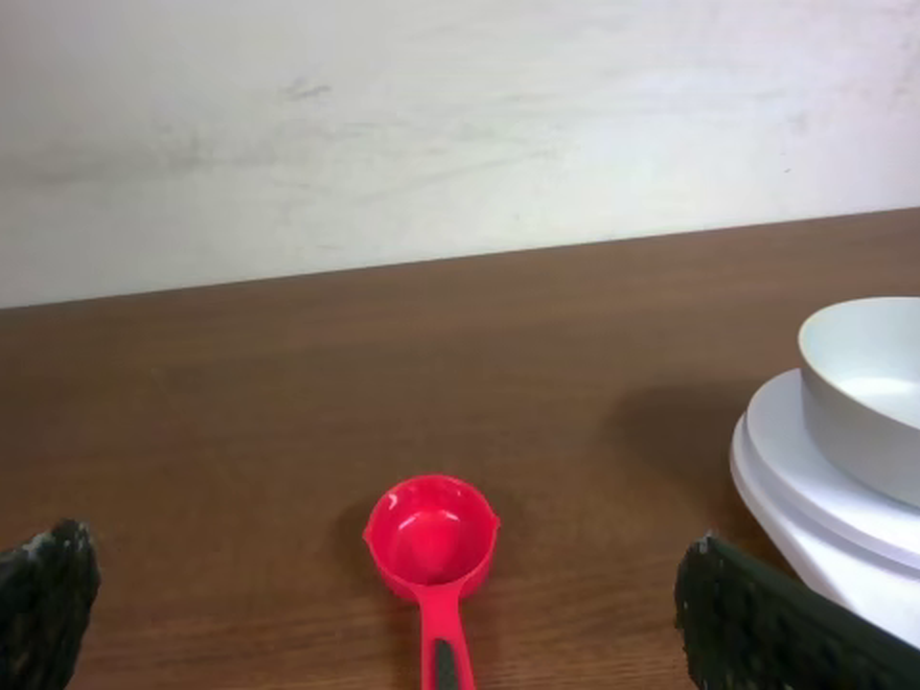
Prompt: Which half of the photo could you skip when looking for the part of the white scale @ 905,564, left or right?
(A) right
(B) left
Response: B

Prompt: Is there more horizontal room between the white scale @ 905,564 and the left edge of the photo than between it and the right edge?
(A) yes
(B) no
Response: A

